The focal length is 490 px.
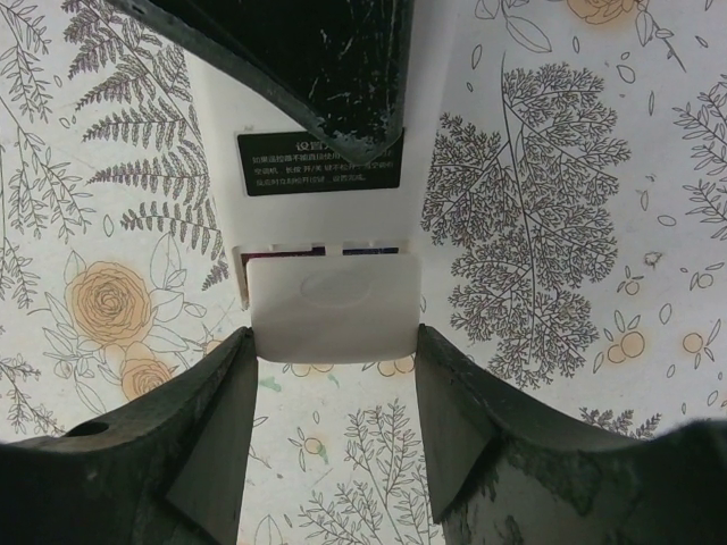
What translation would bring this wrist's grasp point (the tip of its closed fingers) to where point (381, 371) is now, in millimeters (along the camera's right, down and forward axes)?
(16, 24, 68)

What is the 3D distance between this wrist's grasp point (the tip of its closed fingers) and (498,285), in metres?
0.089

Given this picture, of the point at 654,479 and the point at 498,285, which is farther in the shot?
the point at 498,285

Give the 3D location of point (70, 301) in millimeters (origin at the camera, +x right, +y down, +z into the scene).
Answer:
(-134, 13, 216)

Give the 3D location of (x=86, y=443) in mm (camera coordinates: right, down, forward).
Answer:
(-36, 22, 62)

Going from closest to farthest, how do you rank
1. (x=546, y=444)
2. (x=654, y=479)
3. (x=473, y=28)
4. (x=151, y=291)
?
(x=654, y=479)
(x=546, y=444)
(x=473, y=28)
(x=151, y=291)

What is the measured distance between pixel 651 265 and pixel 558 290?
3.8cm

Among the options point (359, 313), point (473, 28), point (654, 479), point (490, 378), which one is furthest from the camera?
point (473, 28)

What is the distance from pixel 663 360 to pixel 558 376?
44mm

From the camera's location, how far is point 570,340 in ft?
0.695

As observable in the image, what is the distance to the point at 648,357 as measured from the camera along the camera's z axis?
21.2 centimetres

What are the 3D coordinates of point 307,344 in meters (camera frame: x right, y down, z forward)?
(-0.016, 0.021, 0.142)

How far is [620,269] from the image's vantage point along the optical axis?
0.206m

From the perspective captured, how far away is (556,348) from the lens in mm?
213

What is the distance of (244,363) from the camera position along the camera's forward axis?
12.1 cm

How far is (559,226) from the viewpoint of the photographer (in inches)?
8.00

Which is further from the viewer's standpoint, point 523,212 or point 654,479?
point 523,212

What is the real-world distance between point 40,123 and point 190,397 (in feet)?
0.583

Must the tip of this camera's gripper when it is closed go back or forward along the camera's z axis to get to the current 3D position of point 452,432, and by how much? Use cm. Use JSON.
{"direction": "back", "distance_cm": 5.6}

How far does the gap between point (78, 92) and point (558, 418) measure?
0.216 m

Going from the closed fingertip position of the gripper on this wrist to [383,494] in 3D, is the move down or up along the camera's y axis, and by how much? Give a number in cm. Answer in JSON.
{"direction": "down", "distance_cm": 8.4}

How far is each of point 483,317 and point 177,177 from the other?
0.142 m

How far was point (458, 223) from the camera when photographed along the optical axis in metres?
0.204

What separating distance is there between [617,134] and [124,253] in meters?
0.210

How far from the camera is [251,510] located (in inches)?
9.17

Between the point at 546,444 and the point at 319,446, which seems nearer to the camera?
the point at 546,444

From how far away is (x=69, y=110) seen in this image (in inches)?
7.90
